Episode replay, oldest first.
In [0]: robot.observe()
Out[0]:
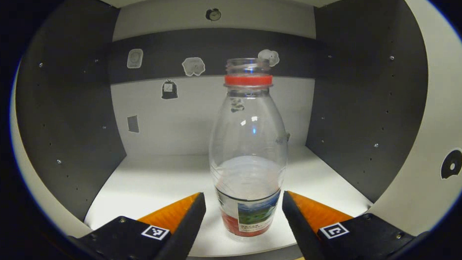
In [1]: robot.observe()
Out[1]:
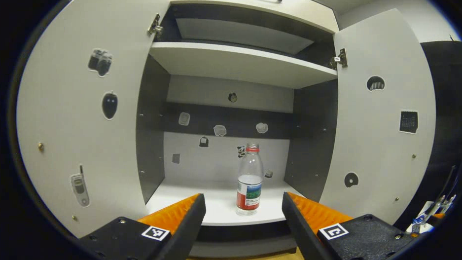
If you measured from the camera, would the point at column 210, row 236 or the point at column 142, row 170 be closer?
the point at column 142, row 170
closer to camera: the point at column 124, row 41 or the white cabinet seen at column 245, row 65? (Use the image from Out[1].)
the point at column 124, row 41
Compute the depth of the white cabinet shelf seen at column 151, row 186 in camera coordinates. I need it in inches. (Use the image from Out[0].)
about 10.2 inches
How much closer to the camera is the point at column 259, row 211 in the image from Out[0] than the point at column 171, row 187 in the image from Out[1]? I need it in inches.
14.9 inches
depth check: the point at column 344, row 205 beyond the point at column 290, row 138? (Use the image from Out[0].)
no
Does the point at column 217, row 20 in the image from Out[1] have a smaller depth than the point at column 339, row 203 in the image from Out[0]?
no
